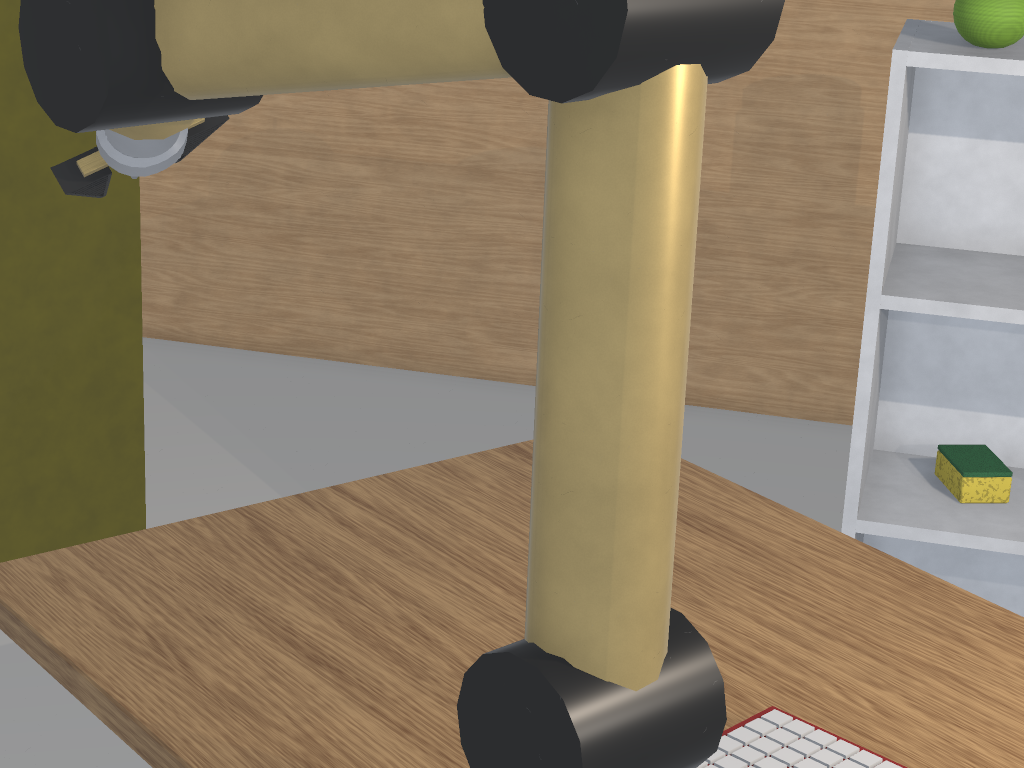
depth at the surface at x=560, y=653: 44.3 in.
depth to the surface at x=5, y=339: 119.8 in.
camera range to the surface at x=549, y=481: 43.4 in.
